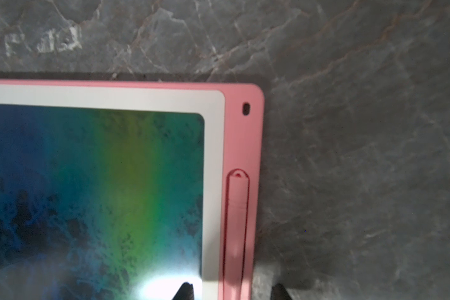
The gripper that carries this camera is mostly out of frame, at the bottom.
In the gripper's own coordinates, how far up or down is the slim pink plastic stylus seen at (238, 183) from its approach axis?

1.7 inches up.

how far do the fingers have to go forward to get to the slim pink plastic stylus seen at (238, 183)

0.7 inches.

